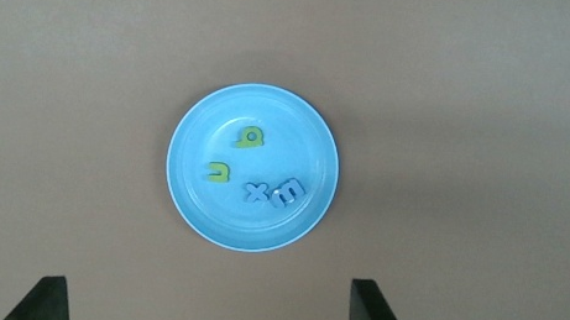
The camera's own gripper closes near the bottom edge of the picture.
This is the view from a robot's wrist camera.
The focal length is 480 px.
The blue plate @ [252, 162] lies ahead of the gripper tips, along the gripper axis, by 415 mm.
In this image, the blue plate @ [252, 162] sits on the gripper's right.
